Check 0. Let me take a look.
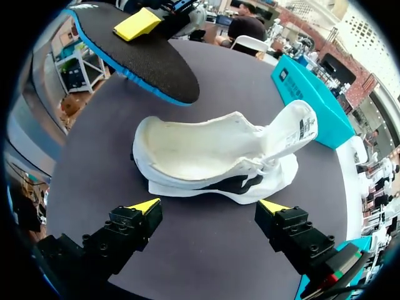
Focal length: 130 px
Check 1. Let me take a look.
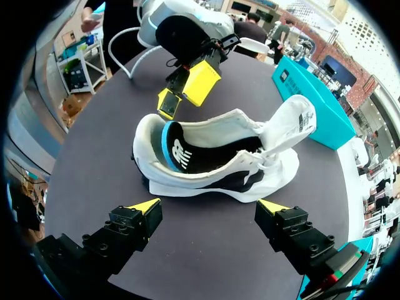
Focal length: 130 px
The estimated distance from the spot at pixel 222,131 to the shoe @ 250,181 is 78 millimeters.
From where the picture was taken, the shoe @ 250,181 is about 174 millimeters away.
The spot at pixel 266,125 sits 162 millimeters from the camera.
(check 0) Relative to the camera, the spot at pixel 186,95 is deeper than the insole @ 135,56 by 38 millimeters.
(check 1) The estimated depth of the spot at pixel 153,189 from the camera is 185 millimeters.
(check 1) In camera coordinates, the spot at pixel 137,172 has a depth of 201 millimeters.
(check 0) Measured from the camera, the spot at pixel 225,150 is 176 millimeters away.
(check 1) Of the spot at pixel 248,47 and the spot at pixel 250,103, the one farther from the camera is the spot at pixel 248,47.
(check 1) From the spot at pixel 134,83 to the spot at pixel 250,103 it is 352 millimeters.
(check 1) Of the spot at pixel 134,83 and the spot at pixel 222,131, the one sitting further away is the spot at pixel 134,83.
